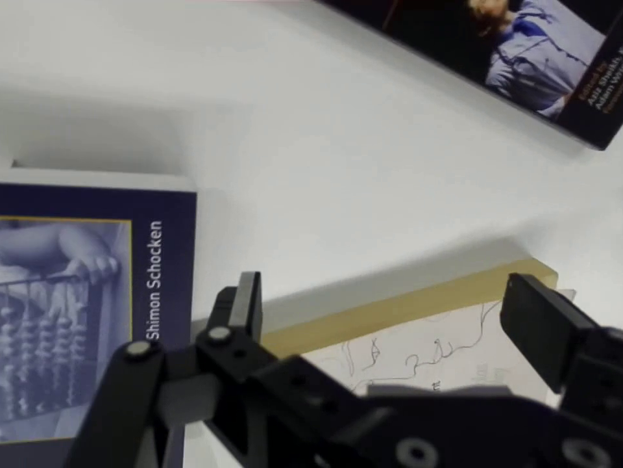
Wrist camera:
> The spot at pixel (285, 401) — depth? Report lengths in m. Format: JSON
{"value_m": 0.084}
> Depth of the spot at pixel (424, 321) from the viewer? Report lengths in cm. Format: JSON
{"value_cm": 26.5}
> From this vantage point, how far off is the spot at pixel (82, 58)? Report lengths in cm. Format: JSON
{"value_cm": 18.8}
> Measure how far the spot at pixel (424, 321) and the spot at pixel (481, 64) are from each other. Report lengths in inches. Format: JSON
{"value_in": 5.6}
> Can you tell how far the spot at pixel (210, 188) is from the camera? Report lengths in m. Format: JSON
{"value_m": 0.226}
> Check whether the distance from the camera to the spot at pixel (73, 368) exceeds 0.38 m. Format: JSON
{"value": false}
